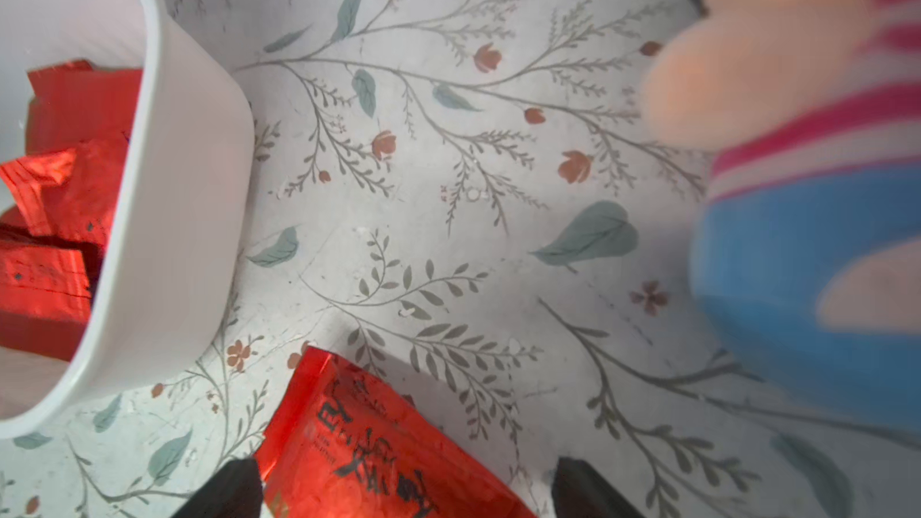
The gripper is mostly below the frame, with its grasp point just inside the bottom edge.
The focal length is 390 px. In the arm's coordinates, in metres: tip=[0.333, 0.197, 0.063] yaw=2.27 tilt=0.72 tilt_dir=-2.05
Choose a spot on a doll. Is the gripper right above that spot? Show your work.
Doll: pixel (814, 165)
Where the gripper would land: (433, 458)
Gap right in the picture ≈ 0.085 m
Gap up in the picture ≈ 0.063 m
Picture right, in the arm's axes = (cos(yaw), sin(yaw)) = (cos(2.27), sin(2.27)) = (-0.644, 0.765)
Picture up, in the arm's axes = (-sin(yaw), cos(yaw)) = (-0.765, -0.644)
Move = gap right * picture right + gap up * picture up = 0.085 * (-0.644, 0.765) + 0.063 * (-0.765, -0.644) = (-0.103, 0.024) m
Goal = tip + move = (0.333, 0.197) + (-0.103, 0.024) = (0.230, 0.221) m
Length of the move = sqrt((-0.103)^2 + 0.024^2) = 0.106 m
Lined up (within 0.02 m)? 0.106 >= 0.02, so no
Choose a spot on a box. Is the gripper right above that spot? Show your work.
Box: pixel (194, 176)
Where the gripper would land: (433, 458)
Gap right in the picture ≈ -0.088 m
Gap up in the picture ≈ 0.090 m
Picture right, in the arm's axes = (cos(yaw), sin(yaw)) = (cos(2.27), sin(2.27)) = (-0.644, 0.765)
Picture up, in the arm's axes = (-sin(yaw), cos(yaw)) = (-0.765, -0.644)
Move = gap right * picture right + gap up * picture up = -0.088 * (-0.644, 0.765) + 0.090 * (-0.765, -0.644) = (-0.012, -0.125) m
Goal = tip + move = (0.333, 0.197) + (-0.012, -0.125) = (0.321, 0.072) m
Length of the move = sqrt((-0.012)^2 + (-0.125)^2) = 0.126 m
Lined up (within 0.02 m)? 0.126 >= 0.02, so no
